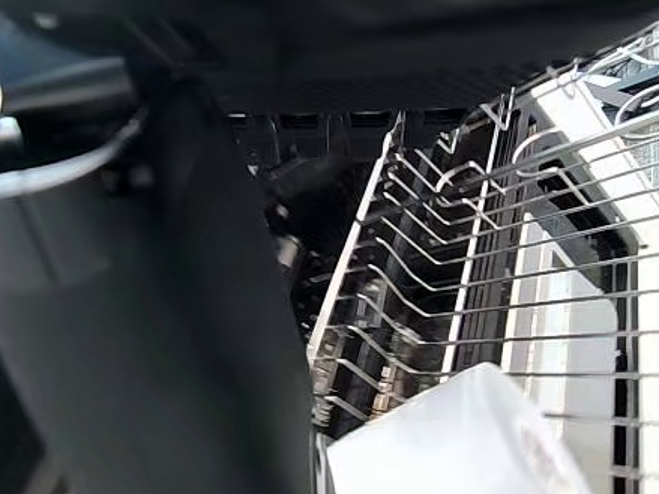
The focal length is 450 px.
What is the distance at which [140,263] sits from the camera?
0.160 ft

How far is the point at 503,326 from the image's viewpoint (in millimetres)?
347

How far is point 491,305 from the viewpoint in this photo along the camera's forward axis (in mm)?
344

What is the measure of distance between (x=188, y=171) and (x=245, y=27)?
0.69 inches

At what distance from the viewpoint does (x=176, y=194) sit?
0.168 feet

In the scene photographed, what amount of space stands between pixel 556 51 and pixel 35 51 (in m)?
0.06

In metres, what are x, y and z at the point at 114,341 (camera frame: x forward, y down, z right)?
(0.050, 0.010, -0.024)

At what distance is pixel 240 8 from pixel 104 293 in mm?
33

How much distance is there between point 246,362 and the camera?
0.202 feet

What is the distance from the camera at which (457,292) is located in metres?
0.33

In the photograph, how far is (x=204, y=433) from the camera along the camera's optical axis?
0.194 ft

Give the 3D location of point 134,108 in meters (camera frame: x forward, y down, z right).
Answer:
(0.050, -0.015, -0.022)

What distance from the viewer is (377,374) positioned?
0.28 m

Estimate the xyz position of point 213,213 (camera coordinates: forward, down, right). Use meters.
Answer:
(0.057, -0.004, -0.015)

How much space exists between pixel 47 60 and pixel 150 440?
0.150ft

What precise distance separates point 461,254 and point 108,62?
12.50 inches

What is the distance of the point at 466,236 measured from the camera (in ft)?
1.14

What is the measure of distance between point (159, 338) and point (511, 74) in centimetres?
5.7
